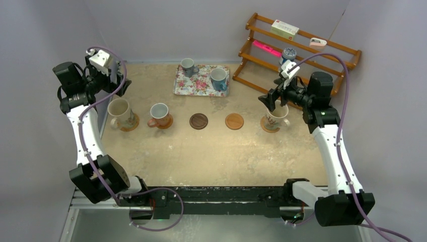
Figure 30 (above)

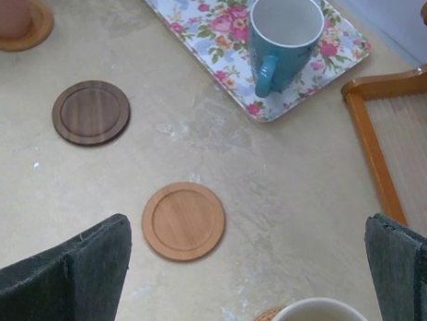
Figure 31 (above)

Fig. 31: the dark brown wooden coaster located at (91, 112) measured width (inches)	3.6
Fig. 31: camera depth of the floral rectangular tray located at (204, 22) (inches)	21.6
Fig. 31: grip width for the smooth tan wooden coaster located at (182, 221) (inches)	3.6
